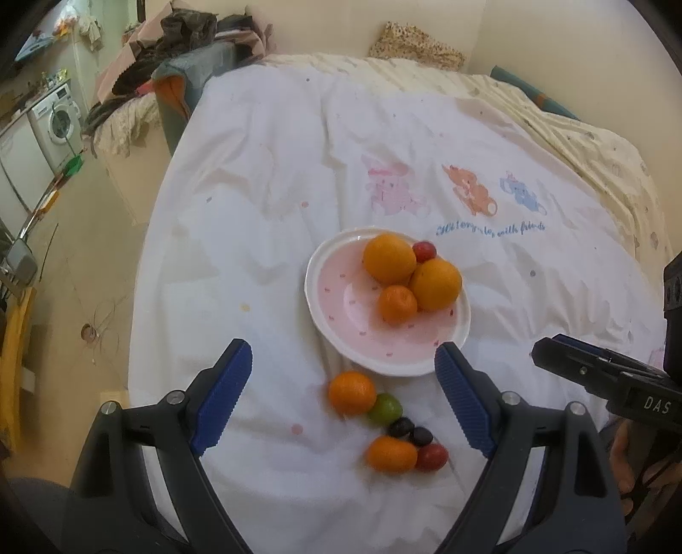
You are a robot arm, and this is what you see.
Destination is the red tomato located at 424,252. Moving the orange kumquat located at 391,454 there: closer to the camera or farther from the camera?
farther
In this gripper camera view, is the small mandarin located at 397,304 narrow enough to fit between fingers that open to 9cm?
yes
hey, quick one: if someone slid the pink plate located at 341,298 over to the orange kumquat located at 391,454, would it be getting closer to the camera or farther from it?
closer
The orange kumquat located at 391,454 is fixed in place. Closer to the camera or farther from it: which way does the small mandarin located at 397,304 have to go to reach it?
closer
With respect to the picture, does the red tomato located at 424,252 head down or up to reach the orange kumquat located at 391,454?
down
